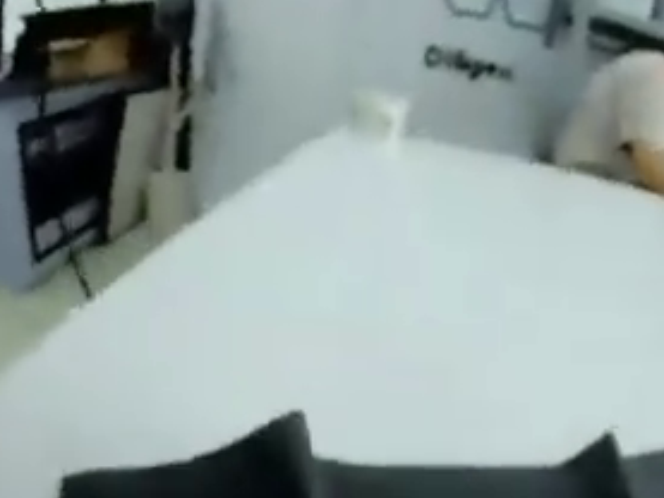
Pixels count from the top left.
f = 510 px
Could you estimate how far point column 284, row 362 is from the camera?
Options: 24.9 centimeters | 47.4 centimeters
24.9 centimeters
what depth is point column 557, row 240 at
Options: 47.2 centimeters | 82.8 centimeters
47.2 centimeters
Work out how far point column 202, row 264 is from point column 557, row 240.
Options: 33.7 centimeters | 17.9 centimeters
33.7 centimeters
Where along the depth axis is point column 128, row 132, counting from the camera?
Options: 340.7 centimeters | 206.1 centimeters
206.1 centimeters
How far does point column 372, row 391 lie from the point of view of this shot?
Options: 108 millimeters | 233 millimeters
233 millimeters
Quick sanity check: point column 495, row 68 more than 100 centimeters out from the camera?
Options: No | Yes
Yes
